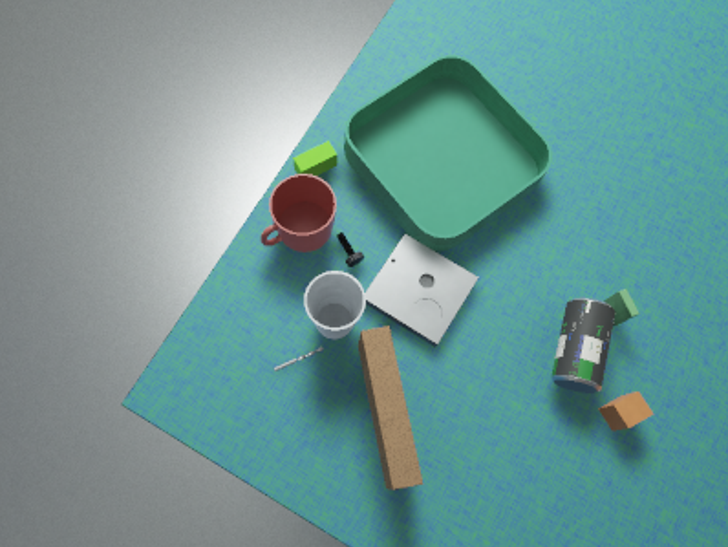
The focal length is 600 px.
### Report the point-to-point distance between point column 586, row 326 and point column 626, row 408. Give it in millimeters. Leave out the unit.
121

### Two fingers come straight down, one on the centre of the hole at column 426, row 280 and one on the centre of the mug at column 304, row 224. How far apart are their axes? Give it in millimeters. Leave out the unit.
207

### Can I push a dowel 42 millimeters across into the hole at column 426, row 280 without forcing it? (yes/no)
no

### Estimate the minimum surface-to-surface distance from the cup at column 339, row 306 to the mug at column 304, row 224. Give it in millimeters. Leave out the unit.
72

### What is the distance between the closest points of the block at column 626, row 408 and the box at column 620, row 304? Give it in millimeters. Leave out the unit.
102

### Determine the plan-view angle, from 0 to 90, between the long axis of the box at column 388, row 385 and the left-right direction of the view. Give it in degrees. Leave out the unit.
79

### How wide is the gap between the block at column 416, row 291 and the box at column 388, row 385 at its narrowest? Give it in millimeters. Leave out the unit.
34

